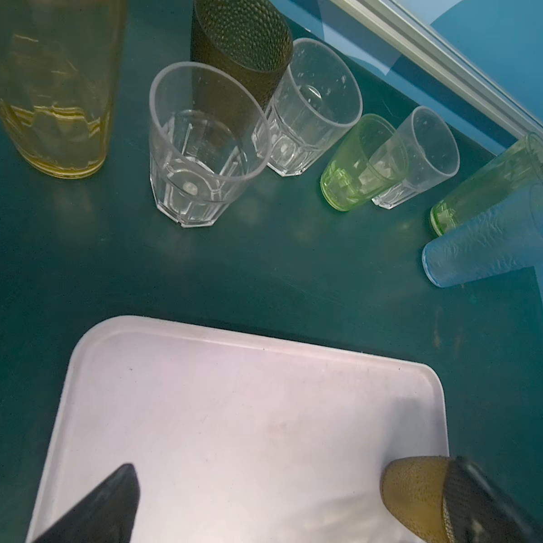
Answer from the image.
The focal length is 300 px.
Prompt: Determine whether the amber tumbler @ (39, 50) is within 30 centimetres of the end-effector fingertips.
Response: yes

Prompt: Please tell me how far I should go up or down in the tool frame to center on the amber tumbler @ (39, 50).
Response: up by 12.0 centimetres

